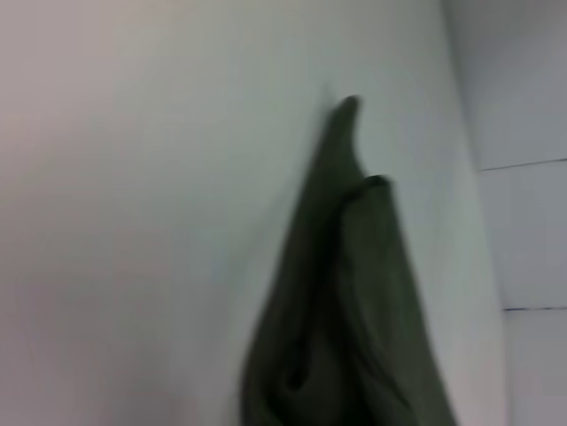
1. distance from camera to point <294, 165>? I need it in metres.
Estimated at 0.255 metres.
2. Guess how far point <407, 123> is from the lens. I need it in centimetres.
51.5 centimetres from the camera.
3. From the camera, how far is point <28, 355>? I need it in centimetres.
Point <28, 355> sits about 11.2 centimetres away.
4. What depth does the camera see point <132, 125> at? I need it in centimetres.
15.2 centimetres.
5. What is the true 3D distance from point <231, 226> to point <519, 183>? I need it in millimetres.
Around 919 millimetres.
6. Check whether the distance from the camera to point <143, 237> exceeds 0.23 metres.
no
